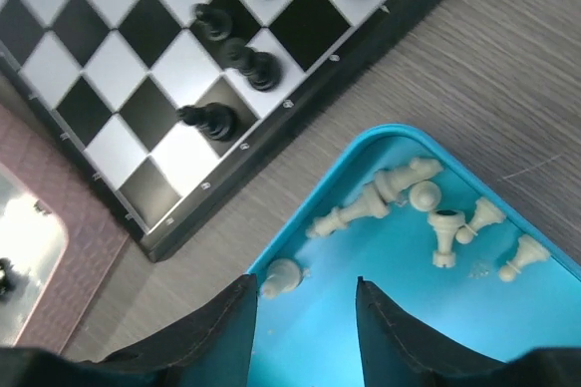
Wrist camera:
**Question:** is the white pawn at pixel (531, 251) left of the gripper? Reply YES or NO.
**Answer:** NO

**Question:** which way does the board at pixel (104, 69) need to move to get to the white pawn at pixel (531, 251)? left or right?
**Answer:** Right

**Question:** If the robot picked up the off-white pawn at pixel (392, 182), which horizontal direction would it need to carry it to reach the white pawn at pixel (531, 251)?
**Answer:** Right

